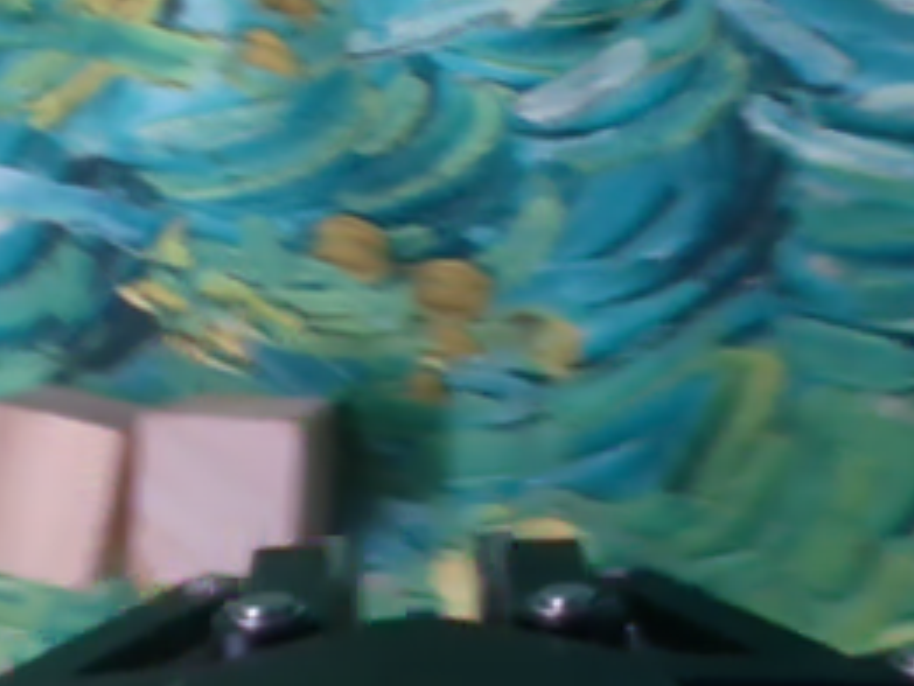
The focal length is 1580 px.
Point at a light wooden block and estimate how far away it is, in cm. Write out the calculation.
Location: (229, 453)
Edge pixels: (134, 490), (330, 490)
Size in pixels = 330 - 134 = 196 px
Real size ≈ 3.7 cm
Distance from the camera = focal length · real size / size in pixels = 1580 · 3.7 / 196 = 29.8 cm
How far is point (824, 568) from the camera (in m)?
0.30
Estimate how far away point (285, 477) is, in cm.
28.7
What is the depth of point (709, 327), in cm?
30.3
